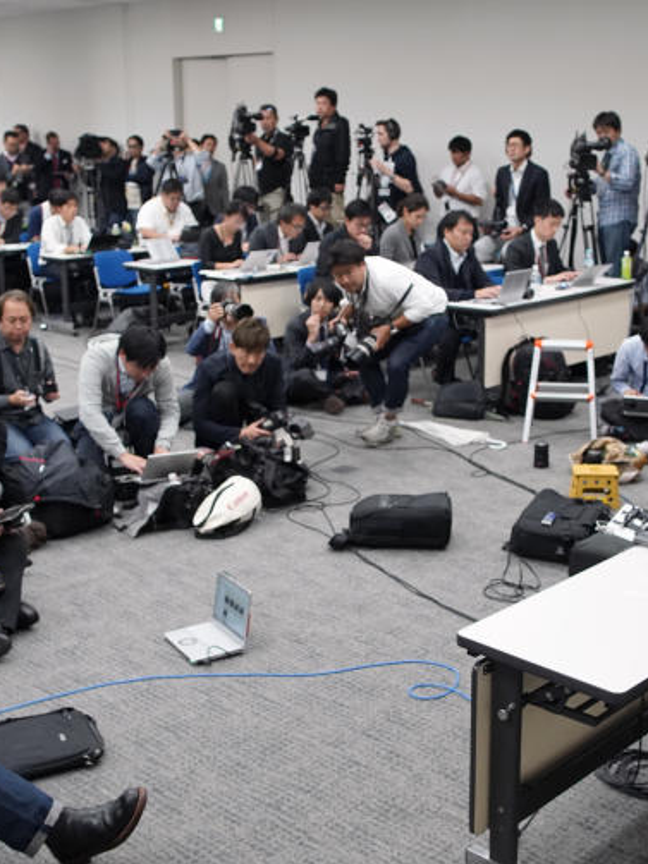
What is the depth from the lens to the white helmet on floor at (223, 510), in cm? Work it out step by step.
Edges: (196, 535), (257, 485)
Physical size across the line of sight ≈ 35.0 cm
Apparent size = √((257 - 196)² + (535 - 485)²) = 79 px
Focal length ≈ 1250 px
Depth = focal length · physical size / apparent size = 1250 · 35.0 / 79 = 553.8 cm
